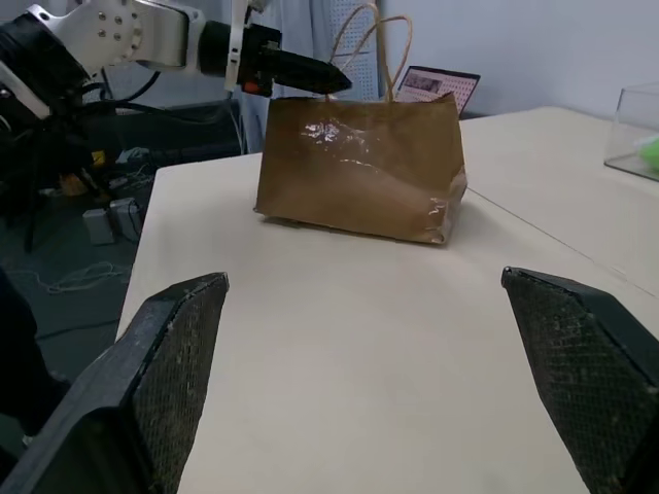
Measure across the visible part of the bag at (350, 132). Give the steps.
Real size ≈ 19.2 cm
Opposite edges: (268, 121), (461, 148)
Size in the image = √((461 - 268)² + (148 - 121)²) = 195 px
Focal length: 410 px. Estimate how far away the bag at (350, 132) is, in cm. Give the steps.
Distance = focal length × real size / size in the image = 410 × 19.2 / 195 = 40.4 cm
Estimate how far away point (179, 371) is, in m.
0.07
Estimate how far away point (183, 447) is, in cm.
7.2
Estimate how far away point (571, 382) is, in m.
0.07
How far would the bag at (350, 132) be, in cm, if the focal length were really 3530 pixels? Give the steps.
Distance = focal length × real size / size in the image = 3530 × 19.2 / 195 = 347.6 cm
